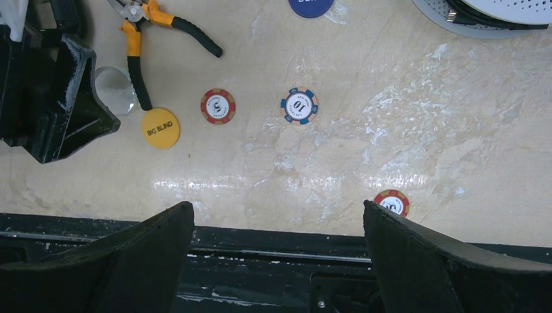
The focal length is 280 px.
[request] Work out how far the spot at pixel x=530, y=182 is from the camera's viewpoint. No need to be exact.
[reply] The depth is 12 inches.
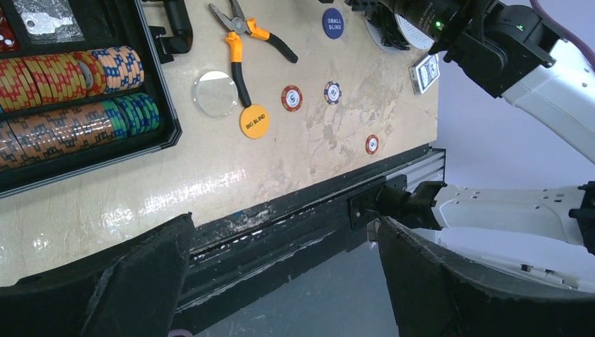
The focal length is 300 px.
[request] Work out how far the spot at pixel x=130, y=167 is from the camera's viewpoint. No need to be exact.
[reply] The depth is 13 inches.
